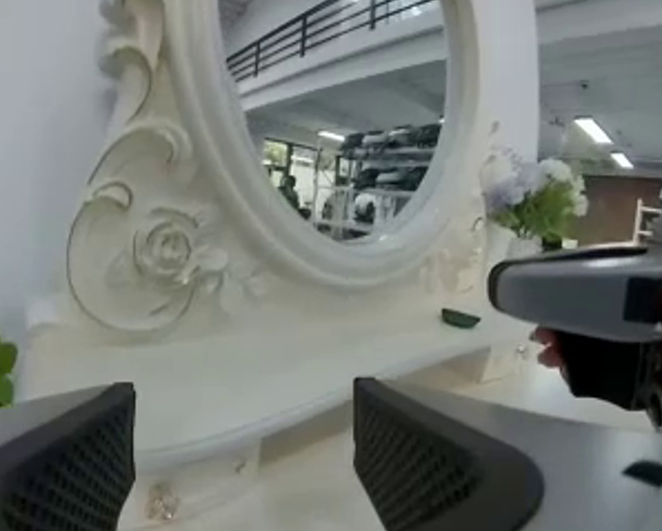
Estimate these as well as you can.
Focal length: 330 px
Prompt: Is the spot at (56, 196) or is the small ornate knob at (163, 501) the farther one from the camera?
Response: As for the spot at (56, 196) and the small ornate knob at (163, 501), the farther away is the spot at (56, 196).

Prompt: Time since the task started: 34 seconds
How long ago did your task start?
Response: 34 seconds ago.

Prompt: How far would I have to move to get from the spot at (218, 167) to the small ornate knob at (163, 501) in a straight line?
Response: As the crow flies, the spot at (218, 167) to the small ornate knob at (163, 501) is 274 millimetres.

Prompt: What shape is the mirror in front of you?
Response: The mirror is oval.

Prompt: Which one is closer up, the spot at (218, 167) or the spot at (398, 456)?
Response: Between the spot at (218, 167) and the spot at (398, 456), the lens is nearest to the spot at (398, 456).

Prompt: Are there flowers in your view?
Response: Yes, there are.

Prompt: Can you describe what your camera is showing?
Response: A white vanity table with a carved mirror frame stands in front of the gripper jaws, with flowers to the right, a small dark green object on the tabletop, and a large indoor space reflected in the mirror.

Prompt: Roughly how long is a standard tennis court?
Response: A standard tennis court is about 23.8 metres long.

